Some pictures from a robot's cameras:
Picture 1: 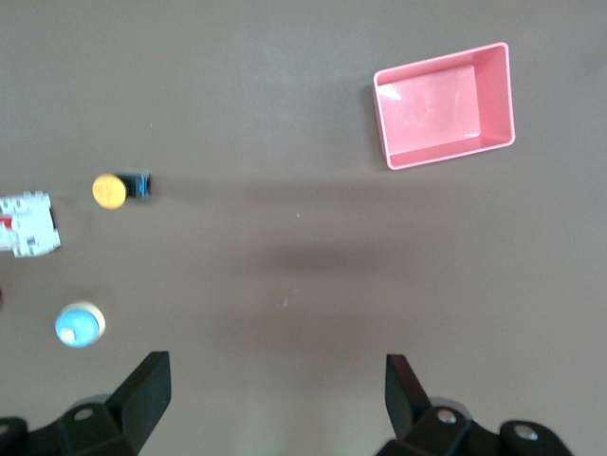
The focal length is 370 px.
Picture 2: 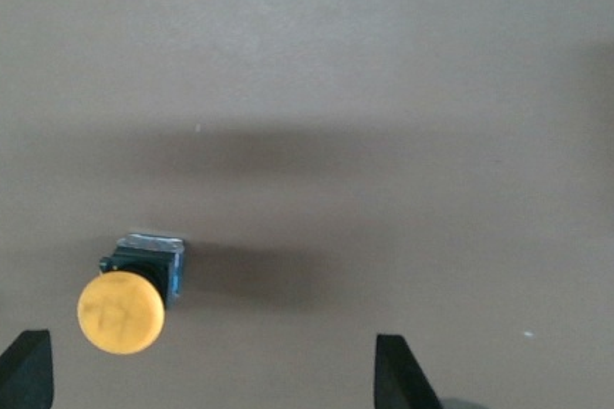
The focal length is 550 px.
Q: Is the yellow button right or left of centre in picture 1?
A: left
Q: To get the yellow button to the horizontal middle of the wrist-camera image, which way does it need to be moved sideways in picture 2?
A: right
